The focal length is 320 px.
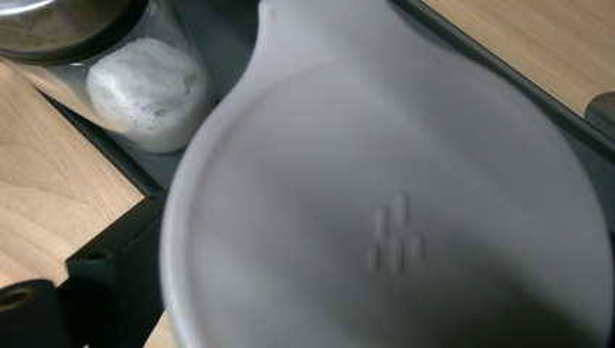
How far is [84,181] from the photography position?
21.9 cm

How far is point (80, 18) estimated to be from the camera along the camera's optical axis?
0.327ft

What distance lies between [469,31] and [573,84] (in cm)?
9.0

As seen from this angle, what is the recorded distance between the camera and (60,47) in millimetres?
105

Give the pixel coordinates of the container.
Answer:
[390, 210]

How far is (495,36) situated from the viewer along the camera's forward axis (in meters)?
0.251

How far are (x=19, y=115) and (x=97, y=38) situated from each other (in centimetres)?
18.0

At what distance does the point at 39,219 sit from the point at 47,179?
2.8cm

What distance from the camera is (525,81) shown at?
0.796 feet

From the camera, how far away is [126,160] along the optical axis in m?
0.218

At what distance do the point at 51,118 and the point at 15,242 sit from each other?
0.291 ft

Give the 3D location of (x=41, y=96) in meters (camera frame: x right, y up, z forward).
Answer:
(-0.194, 0.057, 0.229)

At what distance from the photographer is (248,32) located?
24.5 centimetres

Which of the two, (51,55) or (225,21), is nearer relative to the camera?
(51,55)

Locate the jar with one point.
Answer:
(141,94)

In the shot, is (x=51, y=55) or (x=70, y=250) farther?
(x=70, y=250)

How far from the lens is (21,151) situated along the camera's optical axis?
0.222 m

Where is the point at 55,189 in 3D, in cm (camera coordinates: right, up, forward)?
(-17.4, -1.1, 21.7)
